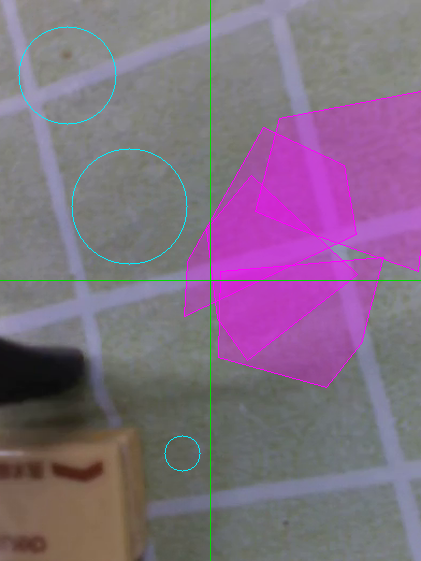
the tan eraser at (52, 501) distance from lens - 11.6 centimetres.
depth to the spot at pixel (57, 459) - 11.6 centimetres.
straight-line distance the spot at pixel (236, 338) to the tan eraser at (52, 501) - 4.4 centimetres.
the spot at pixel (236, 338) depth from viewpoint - 12.4 centimetres.
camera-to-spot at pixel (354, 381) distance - 11.7 centimetres.
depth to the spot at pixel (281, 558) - 12.1 centimetres.
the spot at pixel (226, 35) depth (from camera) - 12.3 centimetres.
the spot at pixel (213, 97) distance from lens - 12.5 centimetres.
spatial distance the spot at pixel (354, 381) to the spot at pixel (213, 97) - 5.9 centimetres.
